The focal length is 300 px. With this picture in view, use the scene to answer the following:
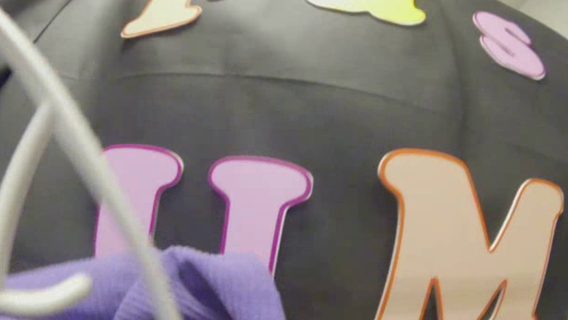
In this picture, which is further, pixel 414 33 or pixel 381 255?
pixel 414 33

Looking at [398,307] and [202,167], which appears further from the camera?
[202,167]

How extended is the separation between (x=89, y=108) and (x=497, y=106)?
672 millimetres

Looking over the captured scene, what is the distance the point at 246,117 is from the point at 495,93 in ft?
1.39

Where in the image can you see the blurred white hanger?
(63, 140)

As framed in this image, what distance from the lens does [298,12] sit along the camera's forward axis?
1.518 ft

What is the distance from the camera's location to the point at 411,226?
29.8cm

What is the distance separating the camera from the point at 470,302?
10.62 inches

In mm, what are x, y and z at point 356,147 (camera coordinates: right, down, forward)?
(88, -19, 349)

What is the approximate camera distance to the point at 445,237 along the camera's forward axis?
0.966ft

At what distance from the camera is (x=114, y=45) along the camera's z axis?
1.487 ft

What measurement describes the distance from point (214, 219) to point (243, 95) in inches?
7.34

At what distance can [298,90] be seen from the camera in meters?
0.38

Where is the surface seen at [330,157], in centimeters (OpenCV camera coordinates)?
(5.5, -0.4, 34.4)

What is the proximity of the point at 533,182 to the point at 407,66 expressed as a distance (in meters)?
0.28

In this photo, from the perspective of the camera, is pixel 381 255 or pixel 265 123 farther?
pixel 265 123

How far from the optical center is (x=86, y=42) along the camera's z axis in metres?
0.45

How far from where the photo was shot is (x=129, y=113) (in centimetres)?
38.7
